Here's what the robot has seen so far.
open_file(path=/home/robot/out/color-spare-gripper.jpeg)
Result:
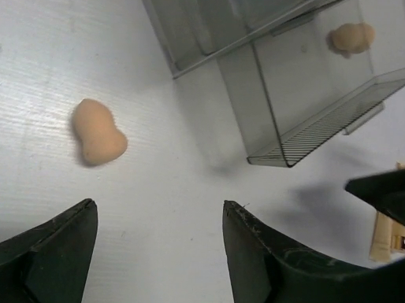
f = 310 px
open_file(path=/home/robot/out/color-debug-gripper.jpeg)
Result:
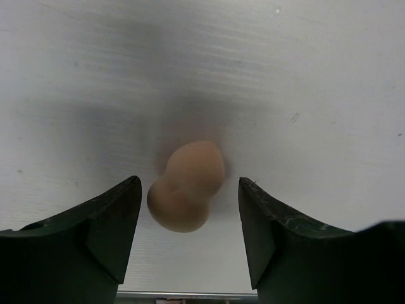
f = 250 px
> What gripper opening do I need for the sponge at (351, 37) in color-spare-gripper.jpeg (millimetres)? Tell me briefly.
Best guess: 60mm.
